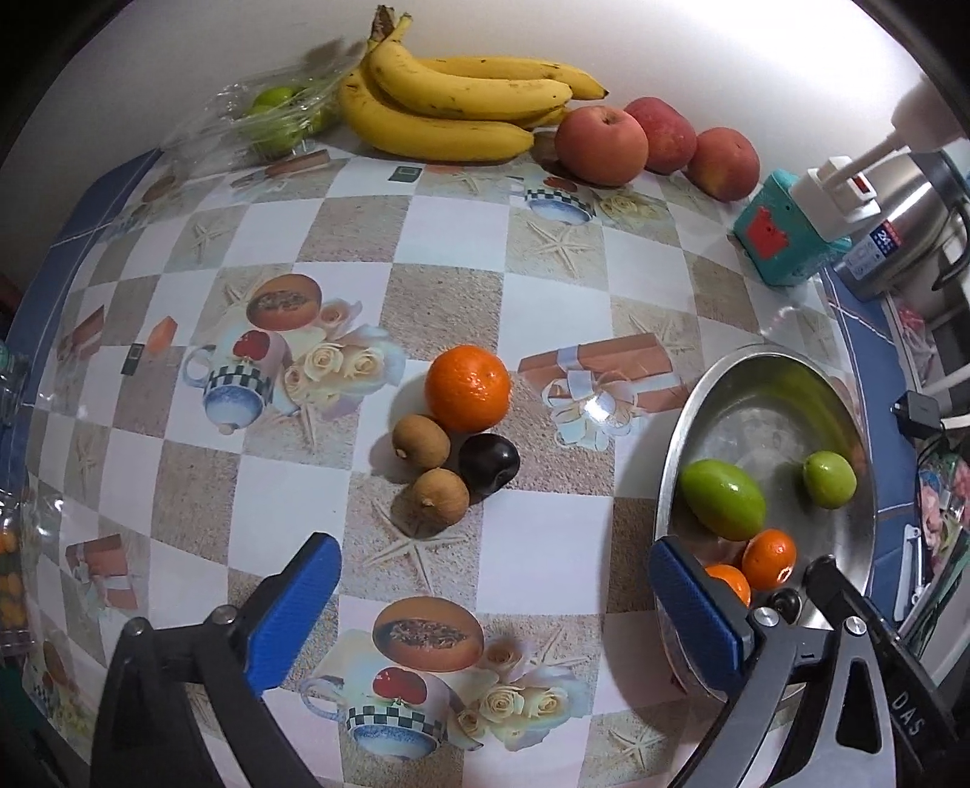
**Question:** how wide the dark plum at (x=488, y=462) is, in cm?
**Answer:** Close to 2.8 centimetres.

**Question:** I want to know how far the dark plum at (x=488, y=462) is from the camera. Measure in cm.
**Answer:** 16.2 centimetres from the camera.

